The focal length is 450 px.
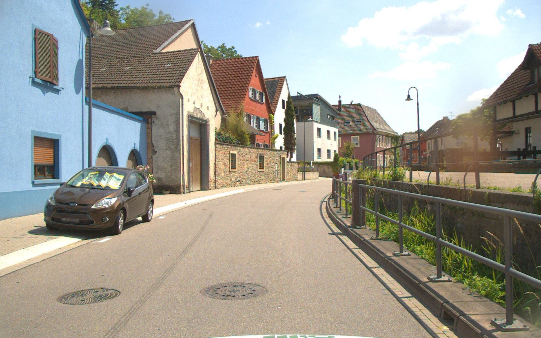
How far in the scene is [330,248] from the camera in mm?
8860

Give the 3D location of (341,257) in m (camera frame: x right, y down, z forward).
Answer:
(1.16, 1.52, 7.95)

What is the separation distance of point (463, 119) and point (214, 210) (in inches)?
1147

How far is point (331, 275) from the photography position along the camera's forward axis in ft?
21.7

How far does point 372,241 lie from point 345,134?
7218cm

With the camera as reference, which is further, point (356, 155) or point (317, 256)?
point (356, 155)

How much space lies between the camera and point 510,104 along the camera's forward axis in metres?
27.3

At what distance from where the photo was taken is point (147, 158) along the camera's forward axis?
24360mm

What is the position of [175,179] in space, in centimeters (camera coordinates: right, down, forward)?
(-532, 68, 2429)

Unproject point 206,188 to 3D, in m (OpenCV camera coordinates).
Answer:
(-4.27, 1.30, 28.57)

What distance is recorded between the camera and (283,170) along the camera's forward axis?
143ft

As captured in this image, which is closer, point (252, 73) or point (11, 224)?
point (11, 224)

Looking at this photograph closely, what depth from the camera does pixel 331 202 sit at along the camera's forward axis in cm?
1914

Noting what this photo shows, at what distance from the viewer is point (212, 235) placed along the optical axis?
10356mm

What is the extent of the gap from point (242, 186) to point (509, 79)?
18.9m

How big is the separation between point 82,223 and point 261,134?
30099 millimetres

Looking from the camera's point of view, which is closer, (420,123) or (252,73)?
(420,123)

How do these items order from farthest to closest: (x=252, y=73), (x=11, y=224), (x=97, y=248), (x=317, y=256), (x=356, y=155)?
1. (x=356, y=155)
2. (x=252, y=73)
3. (x=11, y=224)
4. (x=97, y=248)
5. (x=317, y=256)

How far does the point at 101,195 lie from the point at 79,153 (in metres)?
6.93

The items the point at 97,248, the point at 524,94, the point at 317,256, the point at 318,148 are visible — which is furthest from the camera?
the point at 318,148

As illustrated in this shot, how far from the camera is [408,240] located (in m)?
8.95

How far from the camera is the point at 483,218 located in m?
7.24

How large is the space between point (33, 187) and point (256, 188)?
2013 cm
